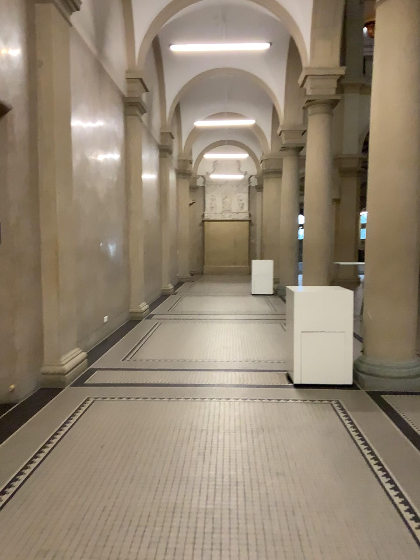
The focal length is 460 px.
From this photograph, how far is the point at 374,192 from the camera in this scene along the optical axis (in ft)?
15.6

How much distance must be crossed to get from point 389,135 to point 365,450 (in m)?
3.05

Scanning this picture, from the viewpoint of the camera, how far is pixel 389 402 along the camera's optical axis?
169 inches

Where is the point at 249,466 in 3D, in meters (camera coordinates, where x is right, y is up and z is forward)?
(0.26, -1.25, 3.11)

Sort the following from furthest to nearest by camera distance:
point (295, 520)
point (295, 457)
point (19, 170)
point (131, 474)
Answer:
point (19, 170)
point (295, 457)
point (131, 474)
point (295, 520)

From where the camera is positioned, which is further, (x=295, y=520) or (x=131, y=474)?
(x=131, y=474)

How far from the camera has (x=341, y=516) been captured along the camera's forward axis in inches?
100.0

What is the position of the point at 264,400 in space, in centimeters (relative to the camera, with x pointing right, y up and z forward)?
(51, -115, 438)

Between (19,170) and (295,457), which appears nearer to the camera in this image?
(295,457)

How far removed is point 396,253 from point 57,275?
352 centimetres

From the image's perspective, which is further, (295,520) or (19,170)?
(19,170)

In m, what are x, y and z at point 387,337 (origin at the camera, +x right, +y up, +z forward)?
(1.82, -0.61, 4.81)

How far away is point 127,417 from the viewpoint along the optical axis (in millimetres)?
3939

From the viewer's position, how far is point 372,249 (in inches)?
191

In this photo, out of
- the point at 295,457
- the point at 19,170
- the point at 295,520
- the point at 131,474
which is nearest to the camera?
the point at 295,520

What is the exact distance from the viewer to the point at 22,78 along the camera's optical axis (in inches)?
169

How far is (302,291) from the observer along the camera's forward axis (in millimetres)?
4836

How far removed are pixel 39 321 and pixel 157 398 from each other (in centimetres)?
145

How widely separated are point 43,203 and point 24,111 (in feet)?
3.05

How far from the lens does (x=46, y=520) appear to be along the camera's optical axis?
8.22ft

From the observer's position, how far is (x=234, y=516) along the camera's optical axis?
254 cm

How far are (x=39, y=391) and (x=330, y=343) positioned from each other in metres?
3.00

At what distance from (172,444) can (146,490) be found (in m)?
0.64
